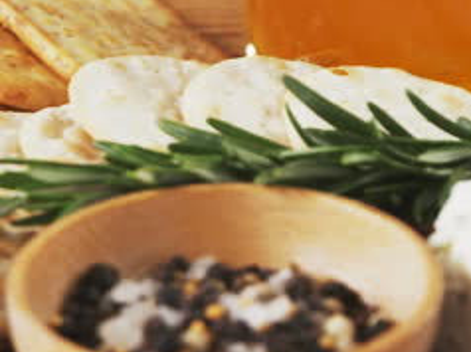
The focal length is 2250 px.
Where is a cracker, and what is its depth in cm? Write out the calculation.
Location: (131, 97)
Opposite edges: (72, 111), (206, 66)
Apparent size = √((206 − 72)² + (111 − 66)²) = 141 px
Actual size ≈ 3.3 cm
Depth = focal length × actual size / apparent size = 2250 × 3.3 / 141 = 52.7 cm
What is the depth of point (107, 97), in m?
0.513
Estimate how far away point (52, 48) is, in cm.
57.0
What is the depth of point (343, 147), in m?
0.475
